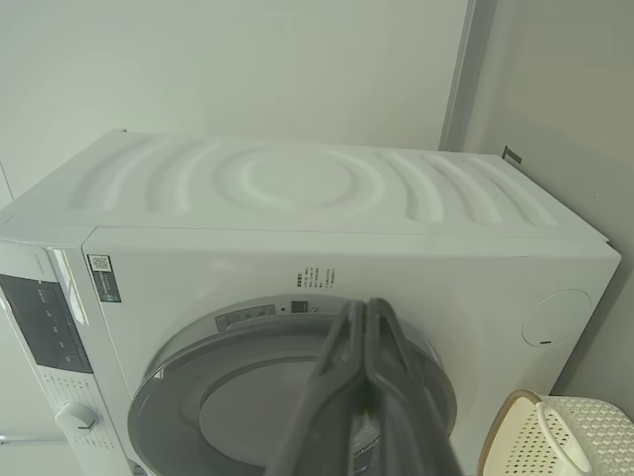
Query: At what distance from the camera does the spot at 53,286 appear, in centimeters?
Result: ~48.8 cm
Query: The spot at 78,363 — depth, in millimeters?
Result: ~547 mm
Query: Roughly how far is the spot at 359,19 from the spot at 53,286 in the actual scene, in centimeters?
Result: ~80.1 cm
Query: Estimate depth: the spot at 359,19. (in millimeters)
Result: ~932 mm
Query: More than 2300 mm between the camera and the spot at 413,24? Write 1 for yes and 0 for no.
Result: 0
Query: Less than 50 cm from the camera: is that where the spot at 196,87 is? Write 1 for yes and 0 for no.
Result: 0
